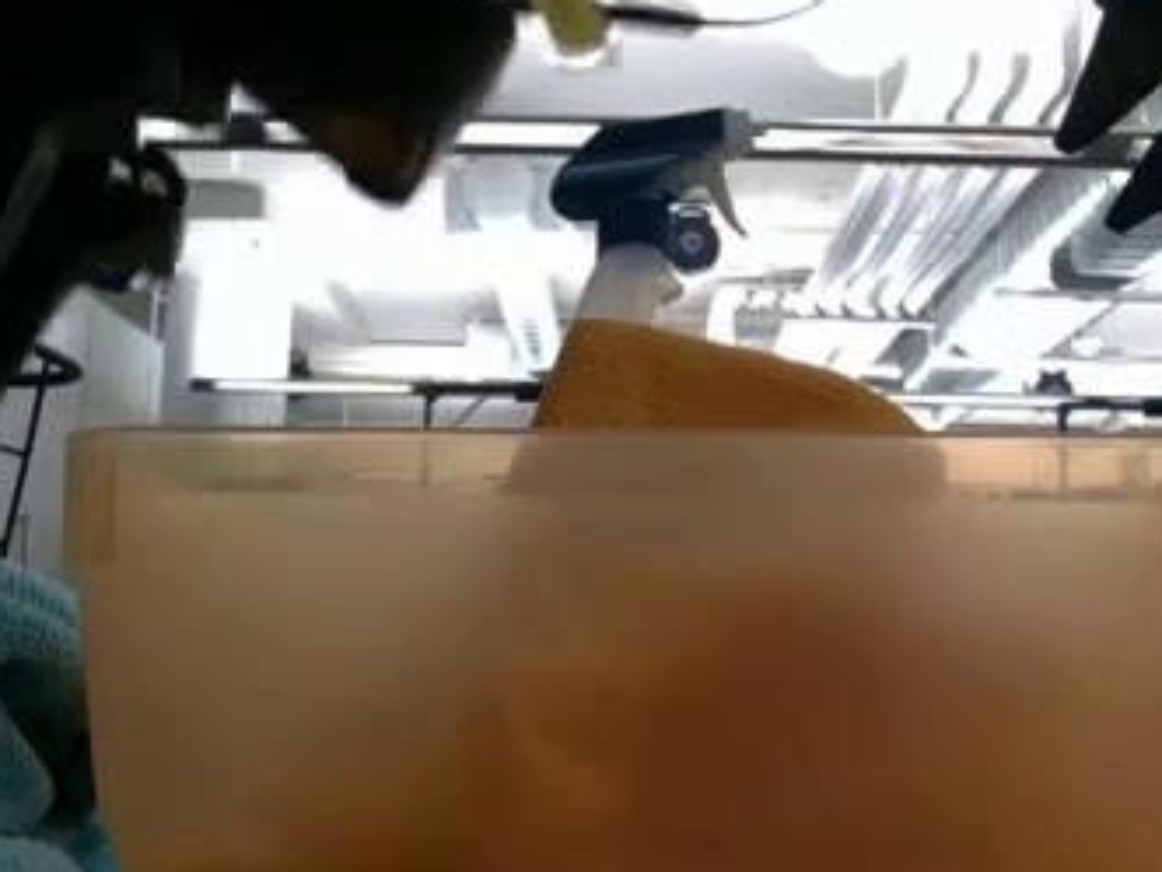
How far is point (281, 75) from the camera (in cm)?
23.6
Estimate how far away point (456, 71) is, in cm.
22.2
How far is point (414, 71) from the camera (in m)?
0.217
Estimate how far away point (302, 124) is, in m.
0.250
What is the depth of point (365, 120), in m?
0.235
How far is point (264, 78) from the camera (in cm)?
24.1
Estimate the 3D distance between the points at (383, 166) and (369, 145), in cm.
0.6
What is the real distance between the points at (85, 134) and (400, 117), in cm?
6.1
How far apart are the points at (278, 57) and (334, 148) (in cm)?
2.5
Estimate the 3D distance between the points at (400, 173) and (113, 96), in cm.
7.4
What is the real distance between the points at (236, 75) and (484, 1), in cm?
6.1
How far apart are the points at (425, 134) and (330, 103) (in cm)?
2.9
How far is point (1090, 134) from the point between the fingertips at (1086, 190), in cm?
4.4
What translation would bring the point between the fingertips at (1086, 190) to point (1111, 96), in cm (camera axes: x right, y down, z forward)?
-0.9, -2.5, -4.7
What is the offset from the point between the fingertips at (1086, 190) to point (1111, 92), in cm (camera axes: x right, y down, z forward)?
-0.9, -2.6, -4.7
